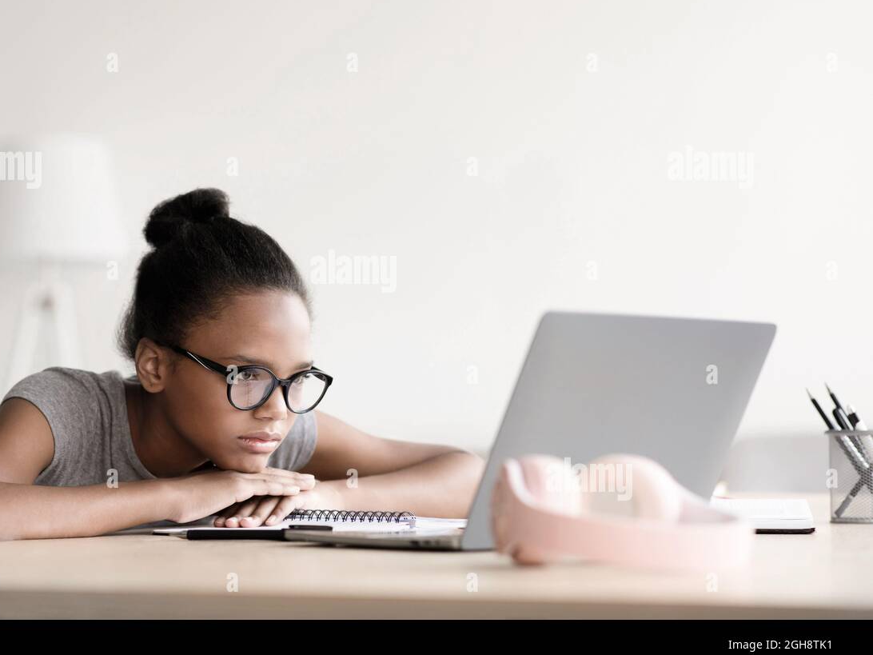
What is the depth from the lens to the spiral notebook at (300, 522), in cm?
117.1
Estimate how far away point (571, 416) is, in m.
0.89
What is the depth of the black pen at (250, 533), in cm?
104.5
